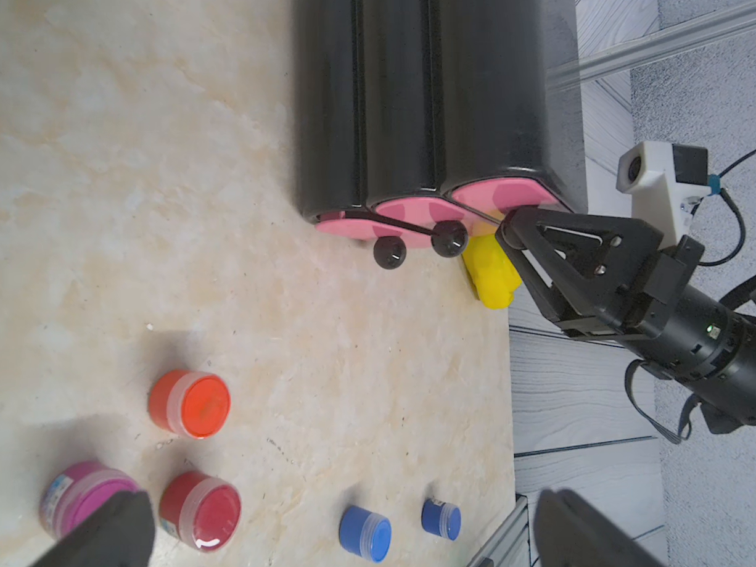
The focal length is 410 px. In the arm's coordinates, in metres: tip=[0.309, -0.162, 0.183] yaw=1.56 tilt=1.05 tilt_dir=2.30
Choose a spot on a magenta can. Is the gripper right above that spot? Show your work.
Magenta can: pixel (89, 482)
Spot straight below the gripper: (54, 414)
Gap right in the image ≈ 0.008 m
Gap up in the image ≈ -0.026 m
Image right, in the arm's axes = (cos(yaw), sin(yaw)) = (cos(1.56), sin(1.56)) = (0.011, 1.000)
Image up, in the arm's axes = (-sin(yaw), cos(yaw)) = (-1.000, 0.011)
Move = gap right × image right + gap up × image up = 0.008 × (0.011, 1.000) + (-0.026) × (-1.000, 0.011) = (0.026, 0.008) m
Goal = tip + move = (0.309, -0.162) + (0.026, 0.008) = (0.335, -0.154) m
Length of the move = √(0.026² + 0.008²) = 0.027 m
Lined up (within 0.02 m)? 0.027 ≥ 0.02, so no
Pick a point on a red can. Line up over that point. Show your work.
Red can: pixel (200, 508)
Spot straight below the gripper: (54, 414)
Gap right in the image ≈ 0.062 m
Gap up in the image ≈ -0.049 m
Image right, in the arm's axes = (cos(yaw), sin(yaw)) = (cos(1.56), sin(1.56)) = (0.011, 1.000)
Image up, in the arm's axes = (-sin(yaw), cos(yaw)) = (-1.000, 0.011)
Move = gap right × image right + gap up × image up = 0.062 × (0.011, 1.000) + (-0.049) × (-1.000, 0.011) = (0.050, 0.061) m
Goal = tip + move = (0.309, -0.162) + (0.050, 0.061) = (0.359, -0.101) m
Length of the move = √(0.050² + 0.061²) = 0.079 m
Lined up to begin with (within 0.02 m)? 0.079 ≥ 0.02, so no
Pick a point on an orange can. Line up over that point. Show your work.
Orange can: pixel (188, 397)
Spot straight below the gripper: (54, 414)
Gap right in the image ≈ 0.049 m
Gap up in the image ≈ 0.005 m
Image right, in the arm's axes = (cos(yaw), sin(yaw)) = (cos(1.56), sin(1.56)) = (0.011, 1.000)
Image up, in the arm's axes = (-sin(yaw), cos(yaw)) = (-1.000, 0.011)
Move = gap right × image right + gap up × image up = 0.049 × (0.011, 1.000) + 0.005 × (-1.000, 0.011) = (-0.004, 0.049) m
Goal = tip + move = (0.309, -0.162) + (-0.004, 0.049) = (0.305, -0.113) m
Length of the move = √((-0.004)² + 0.049²) = 0.049 m
Lined up to begin with (within 0.02 m)? 0.049 ≥ 0.02, so no
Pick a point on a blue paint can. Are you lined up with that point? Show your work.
Blue paint can: pixel (364, 528)
Spot straight below the gripper: (54, 414)
Gap right in the image ≈ 0.228 m
Gap up in the image ≈ -0.114 m
Image right, in the arm's axes = (cos(yaw), sin(yaw)) = (cos(1.56), sin(1.56)) = (0.011, 1.000)
Image up, in the arm's axes = (-sin(yaw), cos(yaw)) = (-1.000, 0.011)
Move = gap right × image right + gap up × image up = 0.228 × (0.011, 1.000) + (-0.114) × (-1.000, 0.011) = (0.117, 0.227) m
Goal = tip + move = (0.309, -0.162) + (0.117, 0.227) = (0.426, 0.065) m
Length of the move = √(0.117² + 0.227²) = 0.255 m
Lined up (within 0.02 m)? 0.255 ≥ 0.02, so no
